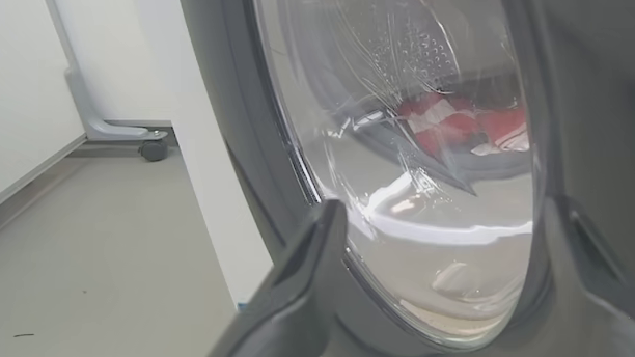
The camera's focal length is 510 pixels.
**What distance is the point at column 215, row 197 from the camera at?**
529 mm

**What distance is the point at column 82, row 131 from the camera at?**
1199 mm

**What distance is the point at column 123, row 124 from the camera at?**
1191 mm

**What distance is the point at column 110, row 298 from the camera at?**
737 mm

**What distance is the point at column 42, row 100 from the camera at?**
1096 mm

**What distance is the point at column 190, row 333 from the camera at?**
681 mm

